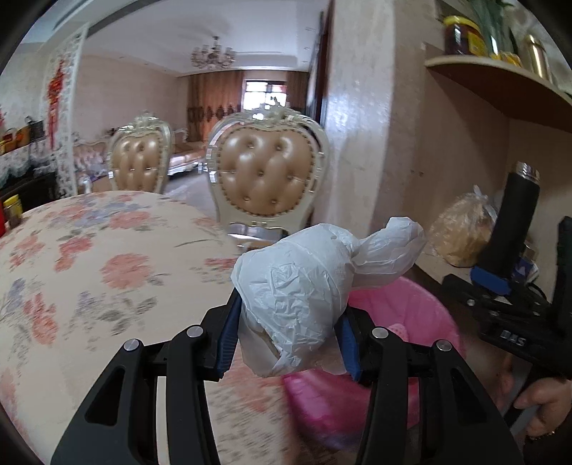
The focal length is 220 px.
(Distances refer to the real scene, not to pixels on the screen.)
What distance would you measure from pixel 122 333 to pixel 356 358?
0.252m

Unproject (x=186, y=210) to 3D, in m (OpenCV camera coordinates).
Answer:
(-0.260, -0.068, 0.519)

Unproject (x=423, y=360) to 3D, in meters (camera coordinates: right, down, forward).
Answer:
(0.050, 0.046, 0.061)

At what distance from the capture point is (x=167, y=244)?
364mm

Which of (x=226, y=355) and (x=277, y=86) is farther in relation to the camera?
(x=277, y=86)

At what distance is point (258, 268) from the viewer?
10.0 cm

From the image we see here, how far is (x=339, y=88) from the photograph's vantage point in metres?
0.789

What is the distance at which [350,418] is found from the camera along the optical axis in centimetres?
13.7

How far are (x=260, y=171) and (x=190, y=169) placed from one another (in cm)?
407.7

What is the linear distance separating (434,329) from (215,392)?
11.12 inches

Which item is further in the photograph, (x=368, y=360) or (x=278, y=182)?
(x=278, y=182)

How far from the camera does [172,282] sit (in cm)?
27.5

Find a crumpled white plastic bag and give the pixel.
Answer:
(297, 286)

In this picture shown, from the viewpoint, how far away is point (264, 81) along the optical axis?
13.999 feet

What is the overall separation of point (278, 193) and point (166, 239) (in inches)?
23.70

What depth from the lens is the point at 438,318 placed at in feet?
0.780

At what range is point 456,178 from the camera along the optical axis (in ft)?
1.099

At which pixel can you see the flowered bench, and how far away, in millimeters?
(107, 272), 266 millimeters

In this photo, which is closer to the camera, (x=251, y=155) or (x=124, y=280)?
(x=124, y=280)
